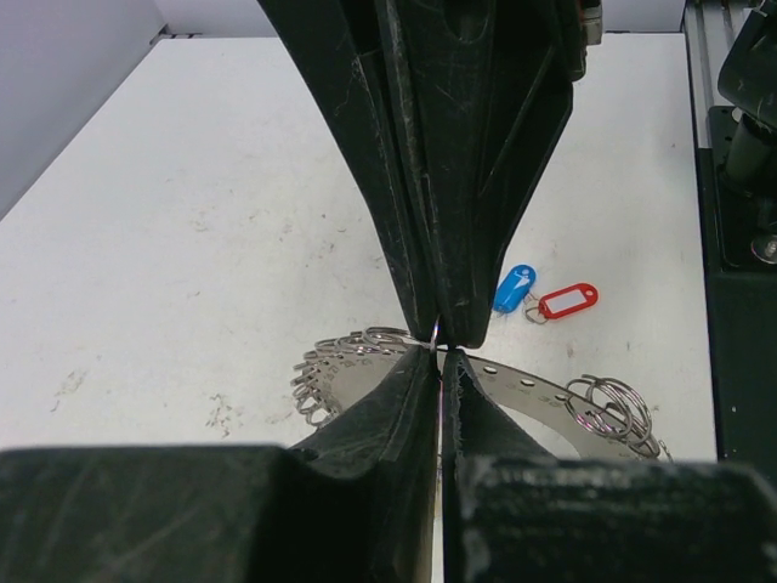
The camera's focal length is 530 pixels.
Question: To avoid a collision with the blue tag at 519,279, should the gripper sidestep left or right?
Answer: left

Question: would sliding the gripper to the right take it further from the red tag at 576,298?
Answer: no

